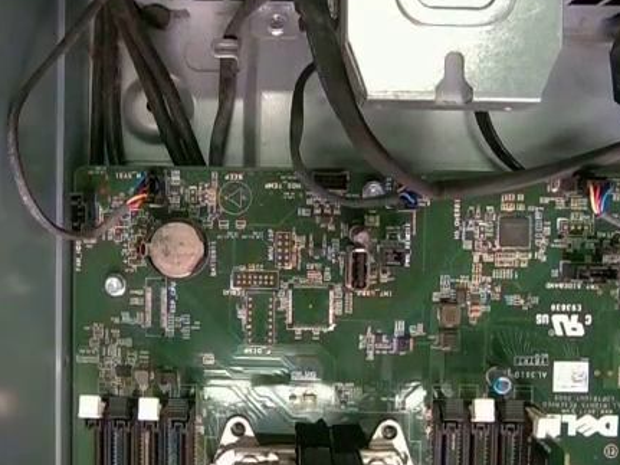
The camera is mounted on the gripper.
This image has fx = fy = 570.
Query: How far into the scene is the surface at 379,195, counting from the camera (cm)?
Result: 20.7 cm.
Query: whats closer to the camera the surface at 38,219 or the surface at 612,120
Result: The surface at 38,219.
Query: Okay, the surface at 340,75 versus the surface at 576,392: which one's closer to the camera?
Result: The surface at 340,75.
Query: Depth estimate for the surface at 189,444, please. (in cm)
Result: 20.8 cm.
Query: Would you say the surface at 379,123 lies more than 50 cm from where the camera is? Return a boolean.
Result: False
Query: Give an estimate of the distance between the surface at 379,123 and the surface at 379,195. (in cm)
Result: 3.2 cm.
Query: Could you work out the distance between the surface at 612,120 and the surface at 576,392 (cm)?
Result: 10.5 cm.
